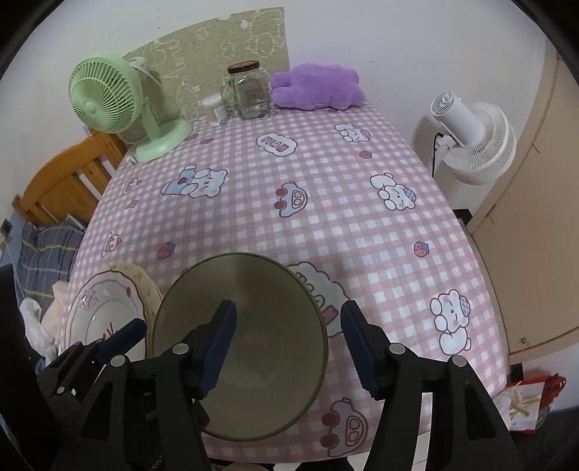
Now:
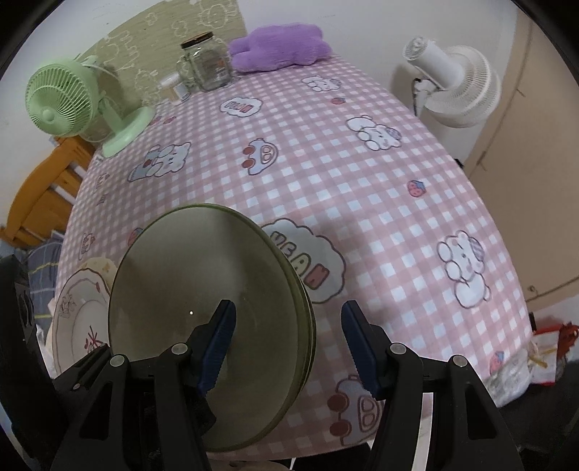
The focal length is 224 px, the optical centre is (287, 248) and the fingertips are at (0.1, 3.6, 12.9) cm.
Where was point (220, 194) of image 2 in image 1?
[252, 229]
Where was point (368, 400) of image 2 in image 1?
[355, 420]
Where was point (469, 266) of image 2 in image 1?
[456, 320]
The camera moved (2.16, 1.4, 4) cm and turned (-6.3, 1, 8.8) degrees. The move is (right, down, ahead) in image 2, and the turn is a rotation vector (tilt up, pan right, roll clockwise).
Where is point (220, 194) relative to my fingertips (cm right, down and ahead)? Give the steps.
In image 1: (252, 229)
Lens distortion: too large to triangulate
Depth by eye: about 25.0 cm
Right of the camera: about -7.9 cm
Down from the camera: about -6.4 cm
From the fingertips = (right, down, depth) - fingertips = (-7.9, -6.4, 25.0) - (0.1, 3.6, 12.9) = (-8.0, -10.0, 12.1) cm
If I closed now, would that point be between the fingertips? no
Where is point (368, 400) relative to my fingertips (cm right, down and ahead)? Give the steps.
In image 1: (355, 420)
Lens distortion: too large to triangulate
Depth by eye: about 14.4 cm
Right of the camera: about 6.7 cm
Down from the camera: about 12.6 cm
From the fingertips = (right, down, depth) - fingertips = (6.7, 12.6, 14.4) - (0.1, 3.6, 12.9) = (6.6, 9.0, 1.5) cm
If I closed now, would that point be between the fingertips? no
